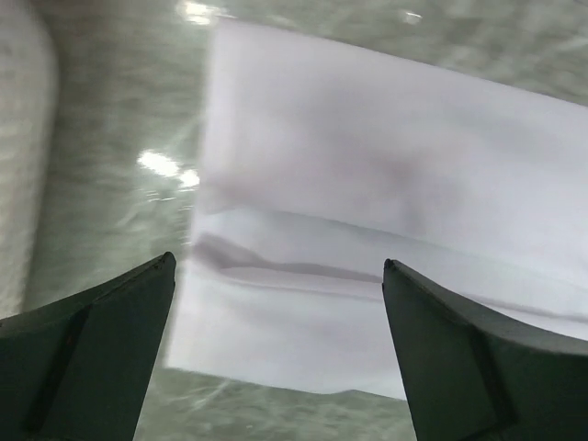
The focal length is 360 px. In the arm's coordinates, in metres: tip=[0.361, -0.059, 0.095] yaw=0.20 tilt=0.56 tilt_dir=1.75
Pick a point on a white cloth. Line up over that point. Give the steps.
White cloth: pixel (347, 158)
Where the gripper would land: (282, 209)
Gap right in the picture ≈ 0.038 m
Gap up in the picture ≈ 0.033 m
Picture right, in the arm's axes = (cos(yaw), sin(yaw)) = (cos(0.20), sin(0.20)) = (0.980, 0.199)
Picture up, in the arm's axes = (-sin(yaw), cos(yaw)) = (-0.199, 0.980)
Move = gap right × picture right + gap up × picture up = 0.038 × (0.980, 0.199) + 0.033 × (-0.199, 0.980) = (0.031, 0.040) m
Target = tip + move = (0.361, -0.059) + (0.031, 0.040) = (0.392, -0.019) m
Length of the move = √(0.031² + 0.040²) = 0.051 m
Lined up before moving (within 0.02 m)? 0.051 ≥ 0.02, so no
